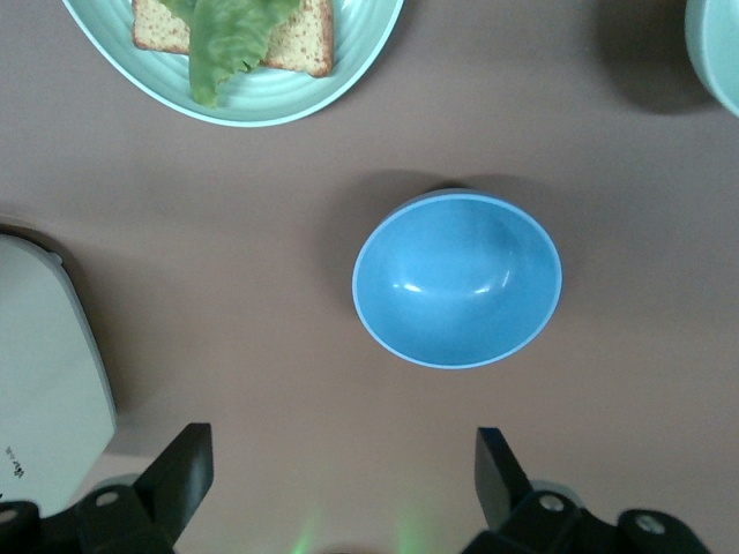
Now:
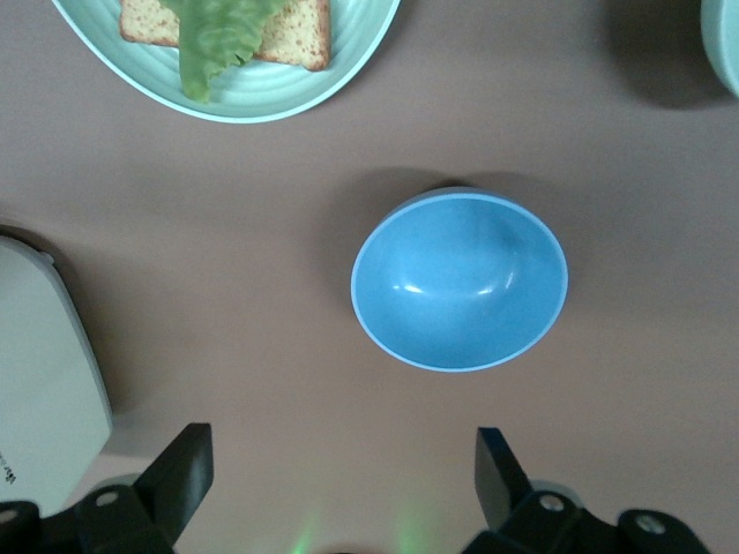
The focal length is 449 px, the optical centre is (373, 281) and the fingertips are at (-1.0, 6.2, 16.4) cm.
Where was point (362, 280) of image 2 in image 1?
[363, 279]
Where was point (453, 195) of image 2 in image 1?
[451, 196]
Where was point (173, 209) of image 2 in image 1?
[180, 211]
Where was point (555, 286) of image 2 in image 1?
[550, 286]
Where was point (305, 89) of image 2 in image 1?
[309, 94]
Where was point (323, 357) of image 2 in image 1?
[325, 355]
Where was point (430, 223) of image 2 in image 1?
[429, 223]
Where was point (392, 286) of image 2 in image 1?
[391, 285]
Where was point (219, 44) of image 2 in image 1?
[228, 51]
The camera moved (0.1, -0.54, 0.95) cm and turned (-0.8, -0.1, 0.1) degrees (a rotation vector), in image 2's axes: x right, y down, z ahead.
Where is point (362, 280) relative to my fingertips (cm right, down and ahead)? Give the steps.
Same point in image 1: (363, 279)
Lens distortion: small
With the camera's turn undone = (363, 279) rotated by (0.8, 0.1, -0.1) degrees = (364, 273)
Parallax in y = 273 − 280 = -7 px, too small to triangulate
Depth by eye ≈ 29.5 cm
Right of the camera = (x − centre x) × depth / focal length = (362 − 373) × 29.5 / 449 = -0.7 cm
Down from the camera = (y − centre y) × depth / focal length = (280 − 281) × 29.5 / 449 = -0.1 cm
From the fingertips = (right, down, depth) − fingertips = (-0.7, -0.1, 29.5) − (-1.0, 6.2, 16.4) = (0.3, -6.3, 13.1) cm
Is that point where the fingertips would close? no
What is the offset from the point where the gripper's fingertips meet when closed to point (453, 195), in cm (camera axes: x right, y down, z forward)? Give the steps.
Same point in image 1: (451, 196)
Lens distortion: small
With the camera's turn undone = (451, 196) rotated by (0.8, 0.1, -0.1) degrees = (452, 189)
Parallax in y = 189 − 195 = -6 px, too small to triangulate
Depth by eye ≈ 24.7 cm
Right of the camera = (x − centre x) × depth / focal length = (453 − 373) × 24.7 / 449 = 4.4 cm
Down from the camera = (y − centre y) × depth / focal length = (195 − 281) × 24.7 / 449 = -4.7 cm
From the fingertips = (right, down, depth) − fingertips = (4.4, -4.7, 24.7) − (-1.0, 6.2, 16.4) = (5.4, -10.9, 8.3) cm
Is that point where the fingertips would close? no
